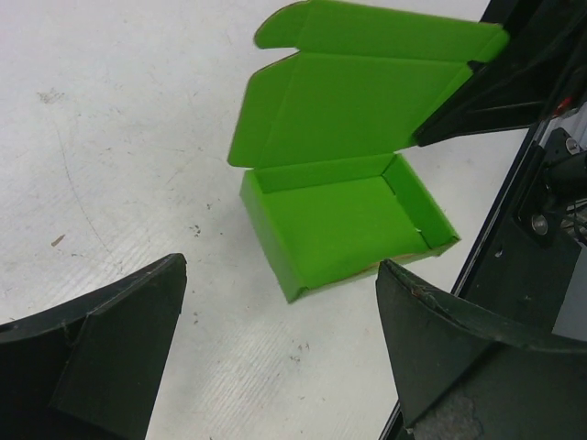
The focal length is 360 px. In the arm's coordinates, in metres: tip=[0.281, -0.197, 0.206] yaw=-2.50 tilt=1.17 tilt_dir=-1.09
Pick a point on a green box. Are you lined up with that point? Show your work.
Green box: at (337, 203)
Going straight down, the gripper lands at: (215, 294)
Offset right in the picture ≈ 0.064 m
Offset up in the picture ≈ 0.057 m
Picture right, in the arm's axes = (cos(yaw), sin(yaw)) = (cos(-2.50), sin(-2.50)) = (-0.801, -0.598)
Picture up, in the arm's axes = (-sin(yaw), cos(yaw)) = (0.598, -0.801)
Move = offset right × picture right + offset up × picture up = 0.064 × (-0.801, -0.598) + 0.057 × (0.598, -0.801) = (-0.017, -0.084) m
Goal = tip + move = (0.281, -0.197) + (-0.017, -0.084) = (0.264, -0.281) m
Distance to move = √((-0.017)² + (-0.084)²) = 0.086 m
Lined up (within 0.02 m)? 0.086 ≥ 0.02, so no
